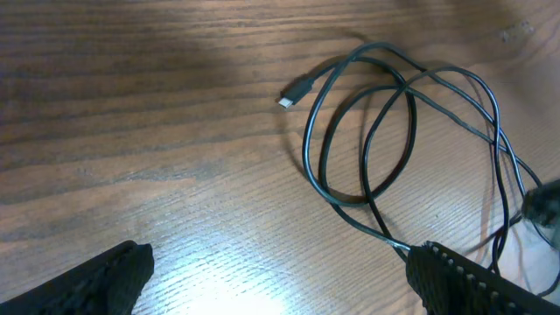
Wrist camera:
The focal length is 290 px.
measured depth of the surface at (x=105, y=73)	0.157 m
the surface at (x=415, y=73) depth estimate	0.271 m
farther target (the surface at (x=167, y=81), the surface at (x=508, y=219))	the surface at (x=508, y=219)
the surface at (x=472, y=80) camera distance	0.311 m
